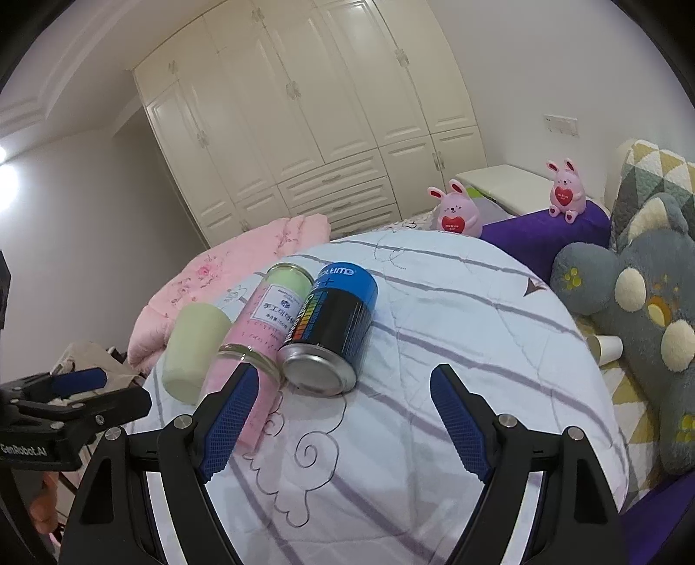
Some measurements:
Measured from the camera, the spot at pixel x=288, y=427 is 19.3 cm away.
Depth comparison of the spot at pixel x=541, y=331 and the spot at pixel x=501, y=174: the farther is the spot at pixel x=501, y=174.
Looking through the camera, the spot at pixel x=148, y=235 is about 242.1 cm away.
The offset in depth of the spot at pixel x=200, y=284 relative to the spot at pixel x=506, y=441 is 100.7 cm.
The real-world distance between the spot at pixel x=314, y=371 and the spot at pixel x=541, y=331 is approximately 18.1 cm.
